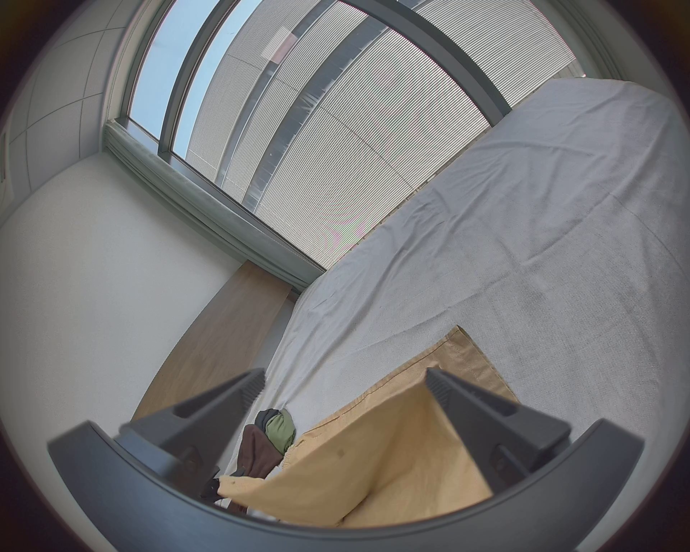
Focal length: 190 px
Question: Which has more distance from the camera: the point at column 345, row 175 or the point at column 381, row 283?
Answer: point at column 345, row 175

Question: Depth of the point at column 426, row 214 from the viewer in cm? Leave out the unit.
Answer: 57.6

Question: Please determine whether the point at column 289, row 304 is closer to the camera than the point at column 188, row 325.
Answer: no

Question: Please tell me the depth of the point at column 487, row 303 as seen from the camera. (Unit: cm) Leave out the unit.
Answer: 23.8

